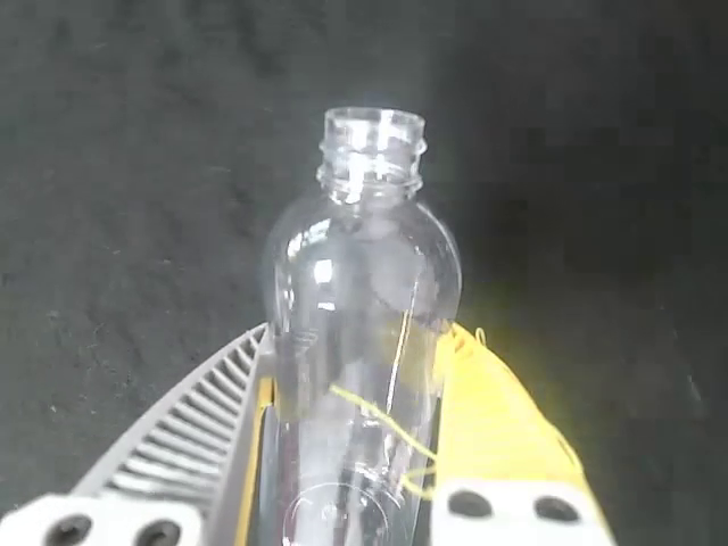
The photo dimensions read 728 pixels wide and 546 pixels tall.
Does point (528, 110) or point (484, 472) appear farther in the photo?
point (528, 110)

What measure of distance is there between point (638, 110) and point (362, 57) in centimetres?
7.5

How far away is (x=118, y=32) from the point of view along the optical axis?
6.85 inches

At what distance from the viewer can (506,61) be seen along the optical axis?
140 mm

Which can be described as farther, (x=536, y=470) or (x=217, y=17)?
(x=217, y=17)

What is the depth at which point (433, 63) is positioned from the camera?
0.145m

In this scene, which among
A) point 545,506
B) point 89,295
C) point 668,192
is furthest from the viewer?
point 89,295

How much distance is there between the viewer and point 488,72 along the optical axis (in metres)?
0.141

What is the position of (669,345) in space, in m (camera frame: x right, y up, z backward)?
(0.086, -0.021, -0.141)

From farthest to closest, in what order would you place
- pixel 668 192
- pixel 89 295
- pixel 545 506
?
pixel 89 295 > pixel 668 192 > pixel 545 506

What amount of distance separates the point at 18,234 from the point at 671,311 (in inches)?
9.05

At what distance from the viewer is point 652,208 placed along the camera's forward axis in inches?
5.38

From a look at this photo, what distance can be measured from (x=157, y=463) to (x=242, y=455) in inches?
0.56

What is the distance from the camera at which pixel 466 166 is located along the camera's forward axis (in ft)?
0.484

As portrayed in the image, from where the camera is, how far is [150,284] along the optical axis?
0.190 meters

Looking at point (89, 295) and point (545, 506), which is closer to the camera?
point (545, 506)

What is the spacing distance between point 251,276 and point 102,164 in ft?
0.229

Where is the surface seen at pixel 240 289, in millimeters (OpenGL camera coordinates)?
(-38, -8, -178)

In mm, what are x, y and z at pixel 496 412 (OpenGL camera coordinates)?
(28, -28, -99)

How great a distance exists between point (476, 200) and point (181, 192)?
3.90 inches

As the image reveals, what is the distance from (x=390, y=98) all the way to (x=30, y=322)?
172 millimetres

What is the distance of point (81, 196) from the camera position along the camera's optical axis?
19.3 cm

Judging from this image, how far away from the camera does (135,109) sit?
0.584 ft
